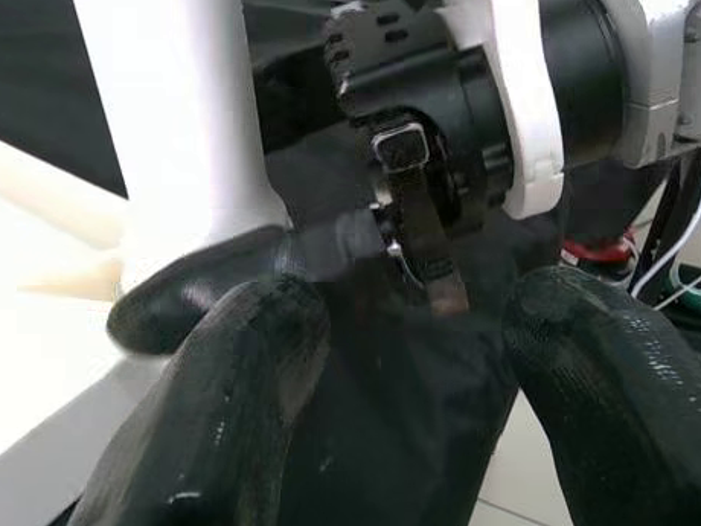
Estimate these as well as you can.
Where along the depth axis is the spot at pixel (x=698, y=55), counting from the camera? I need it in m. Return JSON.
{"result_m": 0.143}
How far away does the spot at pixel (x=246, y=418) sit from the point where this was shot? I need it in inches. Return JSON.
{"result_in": 2.6}
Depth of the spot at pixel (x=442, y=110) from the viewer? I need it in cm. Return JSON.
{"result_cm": 13.8}
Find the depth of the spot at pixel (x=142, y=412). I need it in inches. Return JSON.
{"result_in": 2.6}
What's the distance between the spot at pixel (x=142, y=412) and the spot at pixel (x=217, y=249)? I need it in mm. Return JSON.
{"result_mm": 91}
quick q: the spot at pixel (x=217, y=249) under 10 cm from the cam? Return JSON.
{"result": false}
